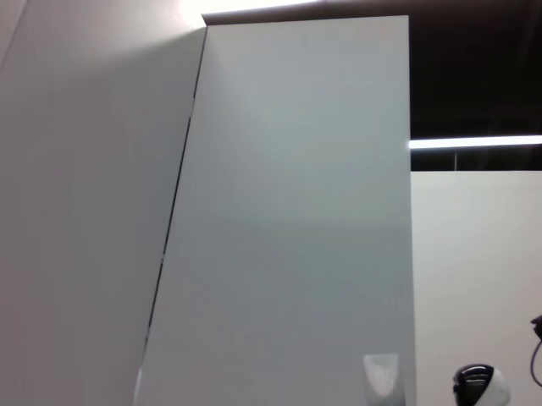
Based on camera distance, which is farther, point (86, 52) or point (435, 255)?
point (435, 255)

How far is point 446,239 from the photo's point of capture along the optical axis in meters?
3.05

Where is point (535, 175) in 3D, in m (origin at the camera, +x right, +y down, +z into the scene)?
(1.638, -0.179, 3.153)

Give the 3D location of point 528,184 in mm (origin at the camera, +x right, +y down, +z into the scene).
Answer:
(1581, -122, 3132)

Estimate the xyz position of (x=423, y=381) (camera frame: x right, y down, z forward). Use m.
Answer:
(0.830, 0.923, 2.721)

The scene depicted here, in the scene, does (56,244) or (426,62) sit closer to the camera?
(56,244)

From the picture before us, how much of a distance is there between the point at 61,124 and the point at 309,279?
0.41 meters

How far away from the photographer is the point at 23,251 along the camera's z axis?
553mm

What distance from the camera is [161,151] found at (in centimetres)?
85.7

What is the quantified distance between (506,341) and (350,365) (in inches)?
93.42

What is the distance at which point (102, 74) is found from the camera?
70.5 centimetres

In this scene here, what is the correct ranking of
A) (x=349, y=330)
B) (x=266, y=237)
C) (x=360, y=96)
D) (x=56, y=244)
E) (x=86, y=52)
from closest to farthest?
(x=56, y=244)
(x=86, y=52)
(x=349, y=330)
(x=266, y=237)
(x=360, y=96)

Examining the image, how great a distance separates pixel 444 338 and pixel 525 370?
0.41 metres

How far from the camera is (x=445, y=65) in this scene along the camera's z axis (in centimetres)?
325.5

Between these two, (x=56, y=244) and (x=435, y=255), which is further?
(x=435, y=255)

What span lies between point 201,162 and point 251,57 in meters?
0.24

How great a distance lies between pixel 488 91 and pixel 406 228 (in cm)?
297.2

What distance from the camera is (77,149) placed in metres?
0.65

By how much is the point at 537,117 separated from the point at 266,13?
1959 mm

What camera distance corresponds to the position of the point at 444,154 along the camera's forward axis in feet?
12.93

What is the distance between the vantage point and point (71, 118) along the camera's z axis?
0.64m

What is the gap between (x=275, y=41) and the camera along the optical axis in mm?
1014

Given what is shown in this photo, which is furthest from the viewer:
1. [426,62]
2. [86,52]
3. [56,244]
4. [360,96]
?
[426,62]
